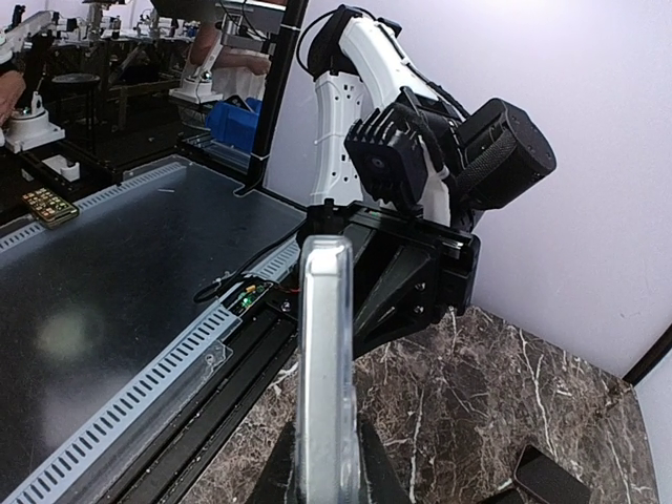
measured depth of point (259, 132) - 0.718 m
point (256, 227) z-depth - 0.668 m
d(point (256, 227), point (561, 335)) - 0.682 m
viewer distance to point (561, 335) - 0.656 m
